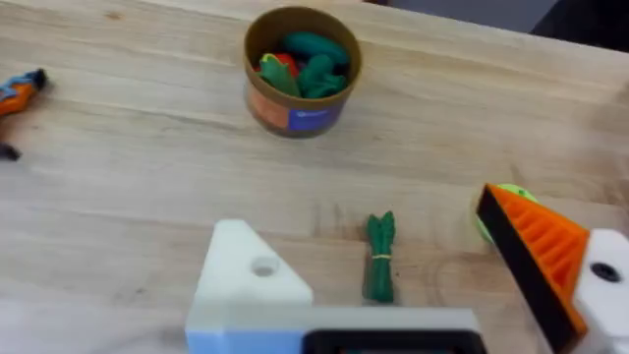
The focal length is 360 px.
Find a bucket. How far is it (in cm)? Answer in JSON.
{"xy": [296, 117], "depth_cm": 41.6}
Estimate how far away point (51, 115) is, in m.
0.43
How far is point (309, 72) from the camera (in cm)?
41.9
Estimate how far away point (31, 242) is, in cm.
37.1
